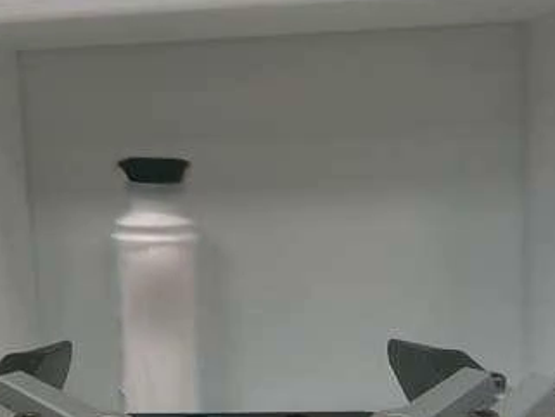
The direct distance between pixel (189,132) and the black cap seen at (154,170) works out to 0.07 metres.
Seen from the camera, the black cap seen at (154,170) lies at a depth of 0.30 metres.
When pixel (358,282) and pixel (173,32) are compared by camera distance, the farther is pixel (358,282).
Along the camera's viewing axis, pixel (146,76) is 0.36 metres out.
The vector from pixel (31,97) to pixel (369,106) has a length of 0.18 metres.
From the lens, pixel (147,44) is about 0.36 metres away.
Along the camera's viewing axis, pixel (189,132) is 0.37 metres out.
